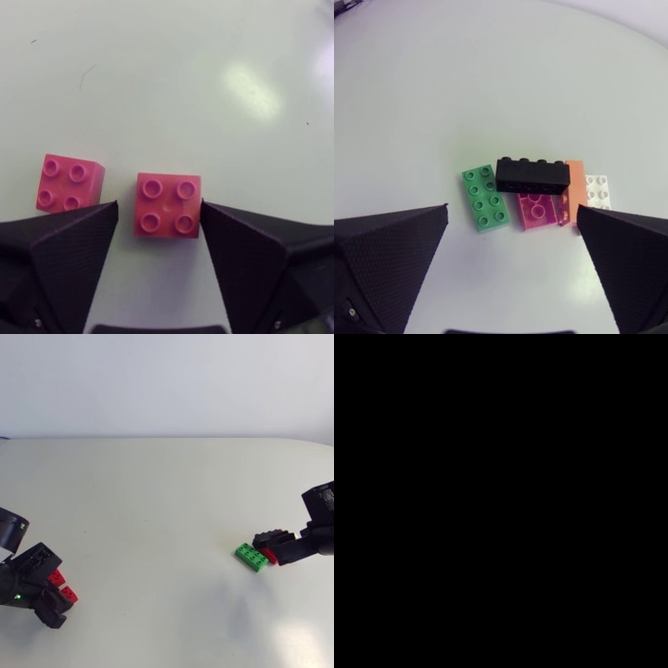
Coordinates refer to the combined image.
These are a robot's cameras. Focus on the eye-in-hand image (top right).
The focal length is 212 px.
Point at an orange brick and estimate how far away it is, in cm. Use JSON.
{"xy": [576, 186], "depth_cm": 19.8}
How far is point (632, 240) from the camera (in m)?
0.062
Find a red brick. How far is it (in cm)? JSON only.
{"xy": [539, 210], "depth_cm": 19.7}
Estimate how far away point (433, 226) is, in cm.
9.3
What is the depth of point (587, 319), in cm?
16.1
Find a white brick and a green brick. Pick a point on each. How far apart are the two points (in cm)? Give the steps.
White brick: at (599, 189), depth ≈ 21.1 cm
Green brick: at (484, 196), depth ≈ 20.0 cm
Offset across the image ≈ 11.9 cm
Depth offset = 21.1 - 20.0 = 1.1 cm
Distance = √(offset across the image² + depth offset²) = √(11.9² + 1.1²) = 12.0 cm
